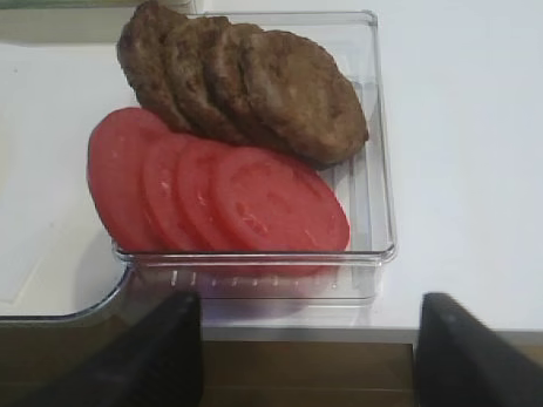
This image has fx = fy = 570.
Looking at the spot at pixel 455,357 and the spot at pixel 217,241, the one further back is the spot at pixel 217,241.
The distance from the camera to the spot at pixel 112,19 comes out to 436 mm.
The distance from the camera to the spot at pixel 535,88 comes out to 384 mm.
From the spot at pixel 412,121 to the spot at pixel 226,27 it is 132 mm.
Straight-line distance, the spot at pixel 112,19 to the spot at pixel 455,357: 407 mm.
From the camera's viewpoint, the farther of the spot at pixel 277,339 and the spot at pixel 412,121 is the spot at pixel 412,121.
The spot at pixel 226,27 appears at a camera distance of 344 mm.
